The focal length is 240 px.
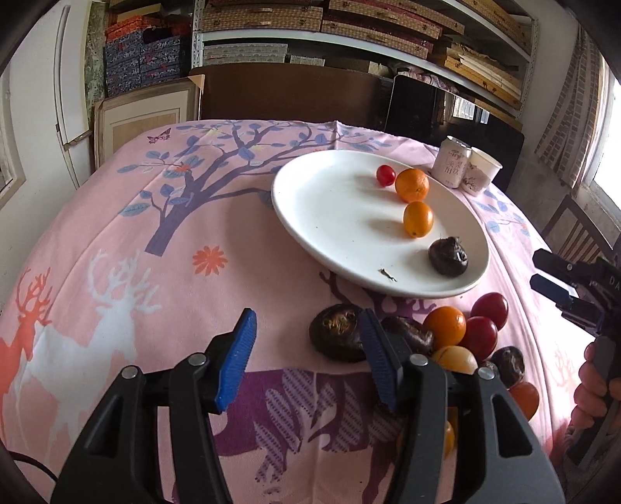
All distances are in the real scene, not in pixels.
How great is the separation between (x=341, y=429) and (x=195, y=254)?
0.182 m

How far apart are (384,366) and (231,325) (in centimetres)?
11.7

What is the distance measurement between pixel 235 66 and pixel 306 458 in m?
1.217

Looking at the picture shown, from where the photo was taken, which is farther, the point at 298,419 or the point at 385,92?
the point at 385,92

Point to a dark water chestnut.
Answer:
[448, 256]

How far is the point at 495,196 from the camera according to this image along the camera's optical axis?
385 mm

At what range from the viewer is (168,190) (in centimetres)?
26.5

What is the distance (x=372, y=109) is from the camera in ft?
3.070

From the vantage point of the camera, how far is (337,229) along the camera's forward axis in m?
0.239

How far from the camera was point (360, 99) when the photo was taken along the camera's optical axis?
35.69 inches

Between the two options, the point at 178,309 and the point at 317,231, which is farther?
the point at 317,231

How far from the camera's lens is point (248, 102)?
888 millimetres

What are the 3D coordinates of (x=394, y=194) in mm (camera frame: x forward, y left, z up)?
(309, -121, 85)

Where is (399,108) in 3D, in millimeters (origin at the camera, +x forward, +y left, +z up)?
(869, -412, 658)

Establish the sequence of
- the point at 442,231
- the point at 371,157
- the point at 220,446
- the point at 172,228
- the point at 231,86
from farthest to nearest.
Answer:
the point at 231,86 → the point at 371,157 → the point at 442,231 → the point at 172,228 → the point at 220,446

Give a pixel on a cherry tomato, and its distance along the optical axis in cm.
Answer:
(385, 175), 29.9 cm

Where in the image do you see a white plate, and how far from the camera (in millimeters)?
(330, 217), 251 millimeters

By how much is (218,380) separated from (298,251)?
6.21 inches

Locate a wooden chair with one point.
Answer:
[575,233]

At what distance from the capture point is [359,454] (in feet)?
0.352

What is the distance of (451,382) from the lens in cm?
6.6
